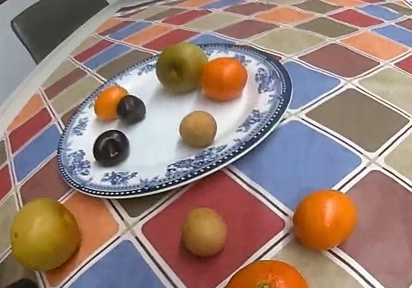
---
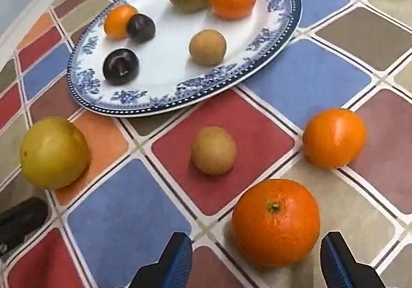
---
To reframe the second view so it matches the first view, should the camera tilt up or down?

up

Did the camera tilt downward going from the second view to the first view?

no

